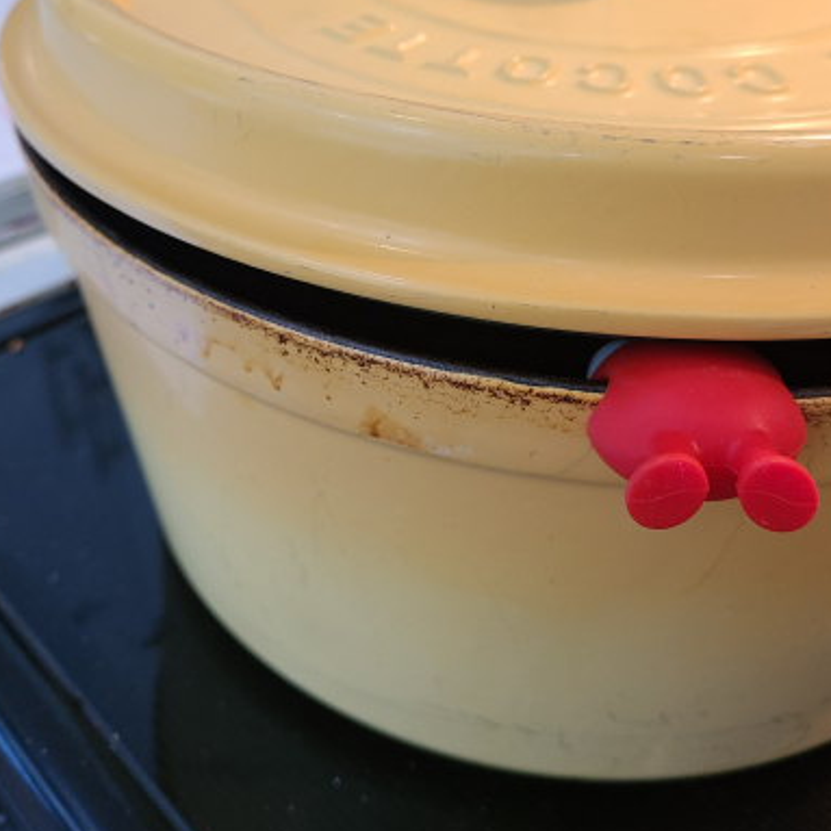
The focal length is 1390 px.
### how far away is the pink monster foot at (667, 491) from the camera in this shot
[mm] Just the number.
281

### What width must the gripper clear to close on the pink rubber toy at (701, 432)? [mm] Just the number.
42

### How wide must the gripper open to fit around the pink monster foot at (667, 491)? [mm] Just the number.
17

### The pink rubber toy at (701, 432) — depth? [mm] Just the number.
284

